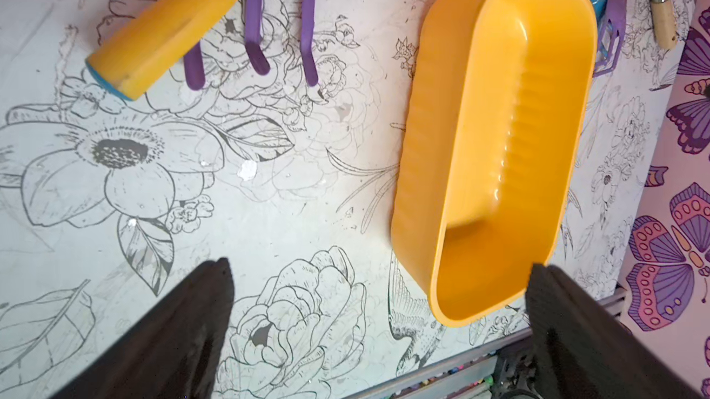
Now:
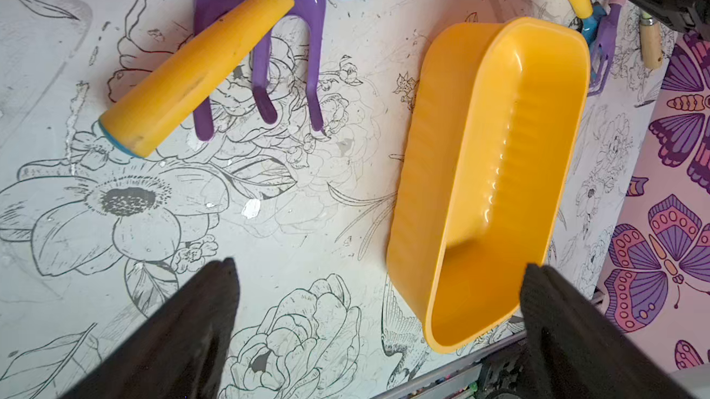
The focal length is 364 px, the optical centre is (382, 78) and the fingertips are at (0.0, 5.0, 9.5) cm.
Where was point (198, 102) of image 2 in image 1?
[188, 46]
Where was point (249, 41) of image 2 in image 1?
out of view
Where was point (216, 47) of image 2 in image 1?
out of view
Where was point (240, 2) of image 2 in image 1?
out of view
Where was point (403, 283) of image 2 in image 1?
[410, 260]
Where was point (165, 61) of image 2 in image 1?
[153, 5]
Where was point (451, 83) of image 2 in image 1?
[450, 45]
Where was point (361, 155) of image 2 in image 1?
[361, 122]
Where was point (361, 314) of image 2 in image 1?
[366, 292]
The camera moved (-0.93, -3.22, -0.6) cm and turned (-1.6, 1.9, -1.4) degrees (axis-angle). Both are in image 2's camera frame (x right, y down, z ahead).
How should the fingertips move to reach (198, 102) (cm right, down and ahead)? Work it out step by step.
Same point in image 1: (188, 46)
Lens distortion: small
With the camera's turn undone = (188, 46) rotated by (1.6, -1.9, 1.4) degrees = (173, 30)
Shift in y = 30 − 102 = -72 px
Pixels from centre = 30 − 78 = -48 px
Depth = (focal length × move down − pixels from centre × move ahead) ÷ shift = (364 × (-3.22) − (-48) × (-0.6)) ÷ (-72) = (-1172.08 − 28.8) ÷ (-72) = -1200.88 ÷ (-72) = 16.7 cm
Right of the camera = (x − centre x) × depth ÷ focal length = (198 − 382) × 16.7 ÷ 364 = -8.4 cm
Down from the camera = (y − centre y) × depth ÷ focal length = (102 − 78) × 16.7 ÷ 364 = 1.1 cm
From the fingertips = (right, down, depth) − fingertips = (-8.4, 1.1, 16.7) − (0.0, 5.0, 9.5) = (-8.4, -3.9, 7.2) cm
Would closing now pinch that exact spot? no
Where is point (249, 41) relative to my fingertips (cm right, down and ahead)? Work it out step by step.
Same point in image 1: out of view, so can't triangulate
Depth ≈ 18.4 cm
Right of the camera ≈ -6.7 cm
Down from the camera ≈ -1.7 cm
From the fingertips = (right, down, depth) − fingertips = (-6.7, -1.7, 18.4) − (0.0, 5.0, 9.5) = (-6.7, -6.7, 8.9) cm
Would closing now pinch that exact spot? no
